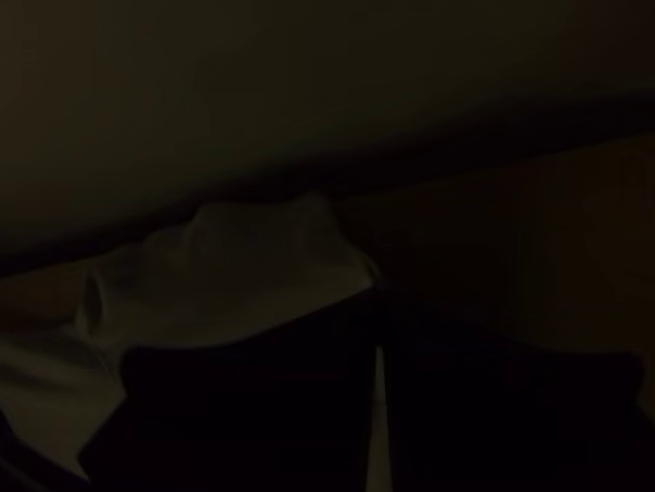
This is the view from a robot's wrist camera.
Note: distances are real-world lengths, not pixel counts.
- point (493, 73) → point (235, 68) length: 13.0 cm
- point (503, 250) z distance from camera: 17.8 cm
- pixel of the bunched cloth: (242, 263)
